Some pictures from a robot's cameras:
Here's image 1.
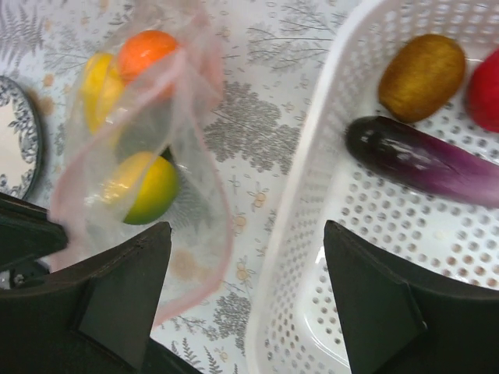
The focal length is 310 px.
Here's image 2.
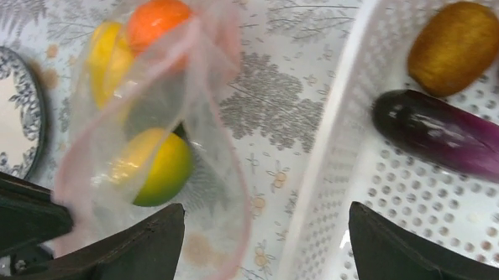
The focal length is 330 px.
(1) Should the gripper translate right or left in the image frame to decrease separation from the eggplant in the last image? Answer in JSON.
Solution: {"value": "right"}
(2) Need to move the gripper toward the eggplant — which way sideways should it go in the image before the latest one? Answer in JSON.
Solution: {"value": "right"}
